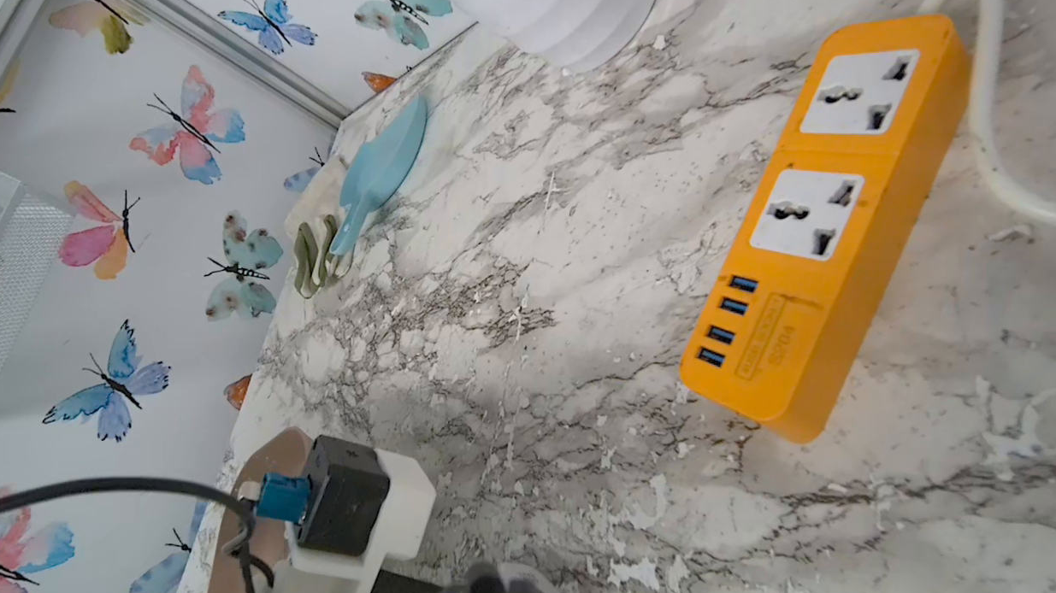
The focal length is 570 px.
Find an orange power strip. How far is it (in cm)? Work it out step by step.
Location: (853, 167)
Edges: (743, 413), (920, 16)
Span in pixels = √((920 - 743)² + (413 - 16)²) = 435 px
Physical span ≈ 15.6 cm
Distance from the camera = focal length · physical span / span in pixels = 570 · 15.6 / 435 = 20.4 cm
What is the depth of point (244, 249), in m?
0.834
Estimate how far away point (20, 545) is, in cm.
66.4
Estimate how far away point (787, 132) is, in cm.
24.3
